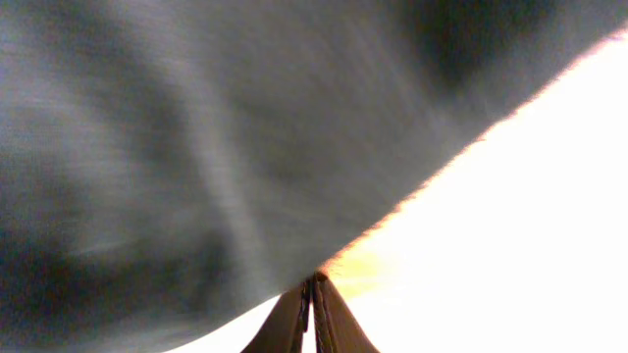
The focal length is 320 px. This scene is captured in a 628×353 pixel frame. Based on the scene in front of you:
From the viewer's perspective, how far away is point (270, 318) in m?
0.07

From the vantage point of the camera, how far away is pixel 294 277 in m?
0.10
